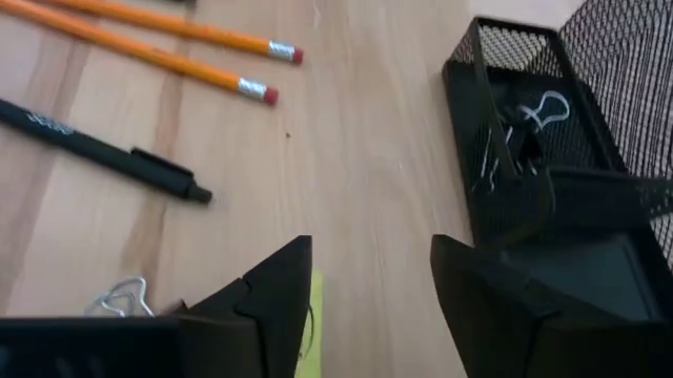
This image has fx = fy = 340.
fingertips to the pencil seen at <57, 20> along approach axis: 9.6 cm
Cam-frame end effector up/down to face the black pen seen at <139, 164>: up
in-plane offset from the tool axis to the pencil seen at <57, 20>: 15.4 cm left; 7.7 cm up
the black pen seen at <139, 164> forward offset from the fingertips along the gripper's axis: 4.5 cm
the black pen seen at <139, 164> left or right of hand: left
